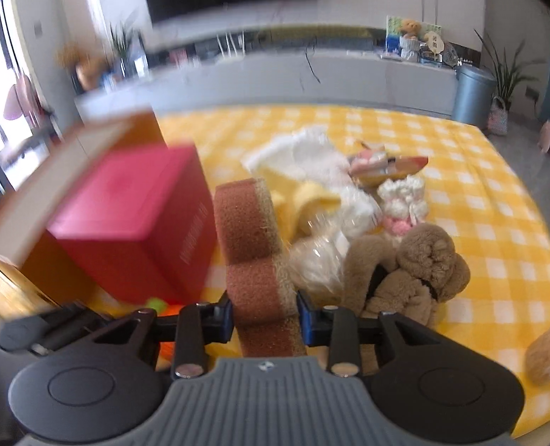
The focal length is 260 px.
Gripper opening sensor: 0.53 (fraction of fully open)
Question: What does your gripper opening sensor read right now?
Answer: My gripper opening sensor reads 0.53 as a fraction of fully open.

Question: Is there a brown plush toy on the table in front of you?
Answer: Yes, a brown plush toy is lying on the right side of the pile.

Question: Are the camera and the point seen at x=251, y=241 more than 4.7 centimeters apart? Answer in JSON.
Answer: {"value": true}

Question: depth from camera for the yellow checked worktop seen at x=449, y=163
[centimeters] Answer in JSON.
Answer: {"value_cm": 34.6}

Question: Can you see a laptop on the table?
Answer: No, there isn't one.

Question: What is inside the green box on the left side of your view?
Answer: The box on the left is red rather than green, and its contents can't be seen from here.

